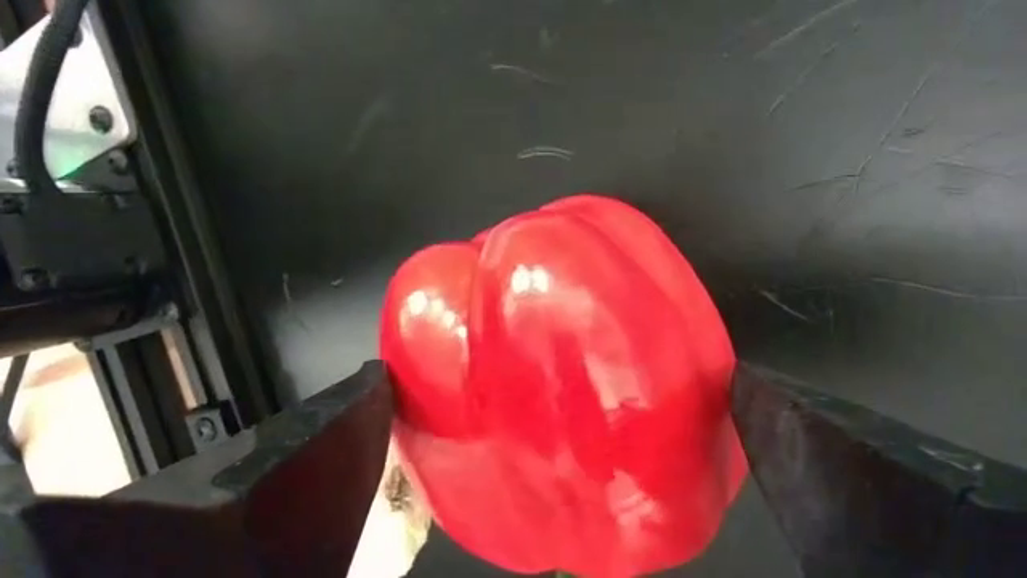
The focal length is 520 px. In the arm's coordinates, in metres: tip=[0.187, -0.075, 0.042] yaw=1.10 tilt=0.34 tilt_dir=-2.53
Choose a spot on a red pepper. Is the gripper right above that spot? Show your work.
Red pepper: pixel (557, 354)
Where the gripper would land: (566, 384)
Offset right in the image ≈ 0.001 m
Offset up in the image ≈ 0.012 m
Image right, in the arm's axes = (cos(yaw), sin(yaw)) = (cos(1.10), sin(1.10)) = (0.454, 0.891)
Image up, in the arm's axes = (-sin(yaw), cos(yaw)) = (-0.891, 0.454)
Move = offset right * image right + offset up * image up = 0.001 * (0.454, 0.891) + 0.012 * (-0.891, 0.454) = (-0.010, 0.006) m
Goal = tip + move = (0.187, -0.075) + (-0.010, 0.006) = (0.177, -0.069) m
Distance to move = sqrt((-0.010)^2 + 0.006^2) = 0.012 m
Lined up (within 0.02 m)? 0.012 < 0.02, so yes
